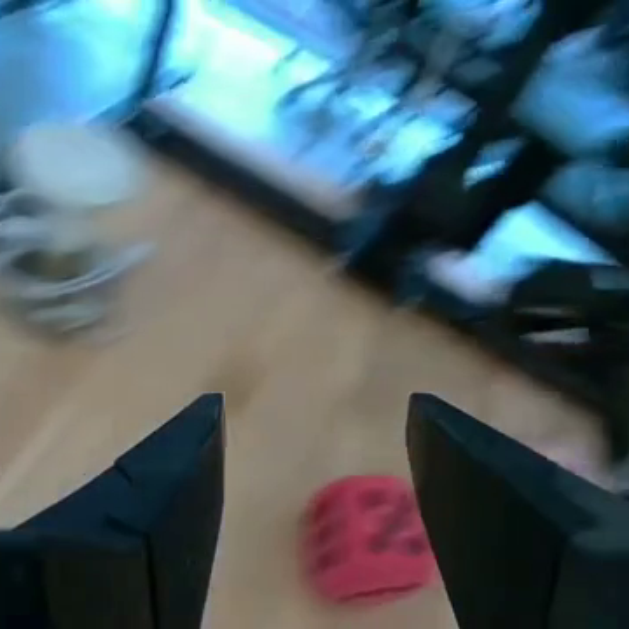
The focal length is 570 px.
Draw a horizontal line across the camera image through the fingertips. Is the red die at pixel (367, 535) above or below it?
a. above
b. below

b

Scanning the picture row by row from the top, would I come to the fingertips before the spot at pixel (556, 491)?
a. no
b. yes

b

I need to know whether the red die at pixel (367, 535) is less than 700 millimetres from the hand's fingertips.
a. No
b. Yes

b

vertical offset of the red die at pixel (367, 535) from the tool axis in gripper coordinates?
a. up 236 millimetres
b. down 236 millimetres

b

